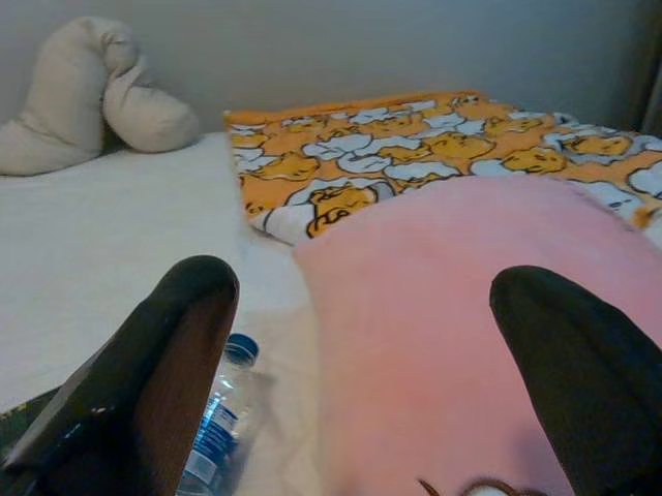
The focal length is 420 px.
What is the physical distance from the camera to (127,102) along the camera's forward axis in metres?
0.957

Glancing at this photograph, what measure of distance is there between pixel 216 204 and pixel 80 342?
33.6 cm

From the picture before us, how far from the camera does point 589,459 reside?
2.82 inches

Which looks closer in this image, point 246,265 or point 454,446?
point 454,446

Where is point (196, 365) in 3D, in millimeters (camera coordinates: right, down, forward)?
(-26, 21, 79)

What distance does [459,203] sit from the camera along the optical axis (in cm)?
29.4

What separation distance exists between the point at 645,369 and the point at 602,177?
27.87 inches

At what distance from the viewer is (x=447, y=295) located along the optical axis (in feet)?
0.714

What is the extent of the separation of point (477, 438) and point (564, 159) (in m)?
0.703

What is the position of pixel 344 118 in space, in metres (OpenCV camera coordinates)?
(0.026, -0.345, 1.094)

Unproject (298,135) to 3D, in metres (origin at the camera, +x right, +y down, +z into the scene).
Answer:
(-0.087, -0.272, 0.995)

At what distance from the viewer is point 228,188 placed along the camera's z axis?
76.3 cm

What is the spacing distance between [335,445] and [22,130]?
41.86 inches

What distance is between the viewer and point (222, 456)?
0.266m

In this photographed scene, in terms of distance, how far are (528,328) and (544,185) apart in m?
0.254

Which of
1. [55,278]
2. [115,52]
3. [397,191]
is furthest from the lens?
[115,52]

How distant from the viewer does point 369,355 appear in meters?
0.216

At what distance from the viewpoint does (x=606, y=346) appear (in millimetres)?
68

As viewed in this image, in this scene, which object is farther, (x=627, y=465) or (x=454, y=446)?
(x=454, y=446)

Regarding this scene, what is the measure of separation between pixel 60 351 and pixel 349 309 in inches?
12.85

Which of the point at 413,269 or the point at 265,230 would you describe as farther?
the point at 265,230

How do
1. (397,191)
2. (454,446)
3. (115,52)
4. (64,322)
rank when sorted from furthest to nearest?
1. (115,52)
2. (397,191)
3. (64,322)
4. (454,446)

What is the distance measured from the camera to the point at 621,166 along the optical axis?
0.672m
